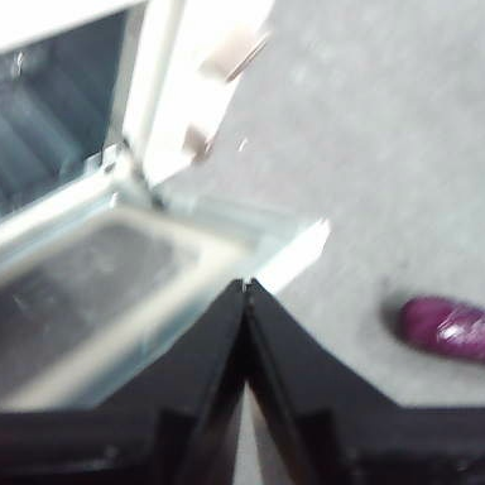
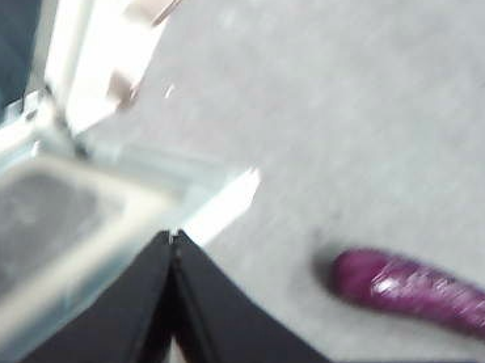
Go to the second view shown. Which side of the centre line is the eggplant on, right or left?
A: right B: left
A
